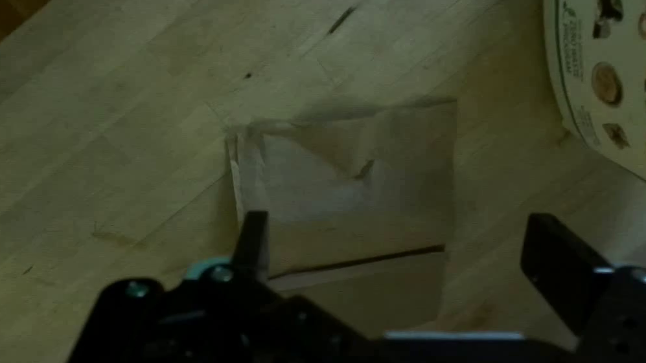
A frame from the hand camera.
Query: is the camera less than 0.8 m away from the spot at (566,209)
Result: yep
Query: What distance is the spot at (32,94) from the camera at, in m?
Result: 0.259 m
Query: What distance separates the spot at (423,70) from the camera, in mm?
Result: 324 mm
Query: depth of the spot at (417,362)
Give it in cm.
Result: 8.6 cm
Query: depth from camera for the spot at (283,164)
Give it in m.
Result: 0.319 m
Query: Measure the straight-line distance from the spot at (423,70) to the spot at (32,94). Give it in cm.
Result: 24.0 cm
